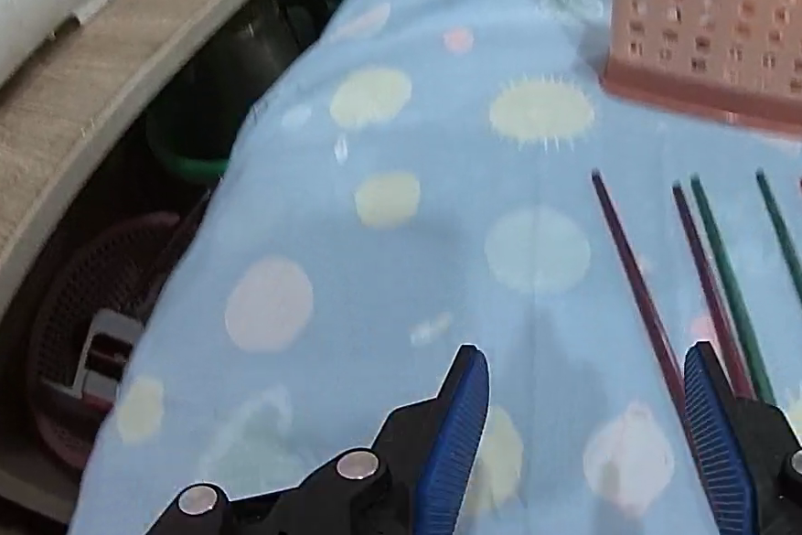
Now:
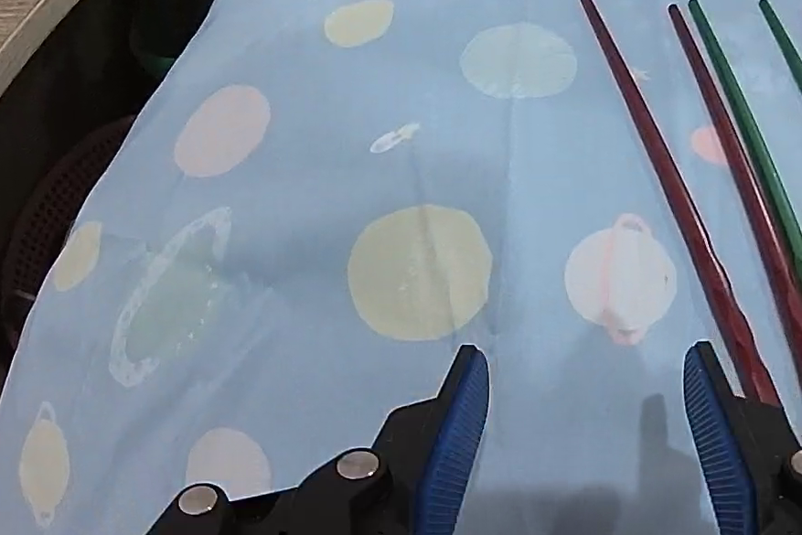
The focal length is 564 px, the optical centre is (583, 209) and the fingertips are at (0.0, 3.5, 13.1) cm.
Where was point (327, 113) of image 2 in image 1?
[367, 297]
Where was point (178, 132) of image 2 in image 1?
[226, 299]
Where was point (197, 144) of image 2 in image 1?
[245, 316]
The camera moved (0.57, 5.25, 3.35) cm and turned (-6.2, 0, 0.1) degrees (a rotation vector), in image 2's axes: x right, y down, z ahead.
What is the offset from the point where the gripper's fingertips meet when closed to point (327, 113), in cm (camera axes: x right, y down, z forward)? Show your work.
In image 1: (367, 297)
Lens distortion: too large to triangulate
Estimated depth ≈ 20.7 cm
Right of the camera ≈ -10.2 cm
Down from the camera ≈ -3.8 cm
From the fingertips = (right, down, depth) − fingertips = (-10.2, -3.8, 20.7) − (0.0, 3.5, 13.1) = (-10.2, -7.3, 7.6) cm
Between the fingers? no
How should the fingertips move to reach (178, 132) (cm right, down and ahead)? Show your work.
In image 1: (226, 299)
Lens distortion: too large to triangulate
Estimated depth ≈ 19.9 cm
Right of the camera ≈ -17.8 cm
Down from the camera ≈ -3.4 cm
From the fingertips = (right, down, depth) − fingertips = (-17.8, -3.4, 19.9) − (0.0, 3.5, 13.1) = (-17.8, -6.9, 6.8) cm
Between the fingers? no
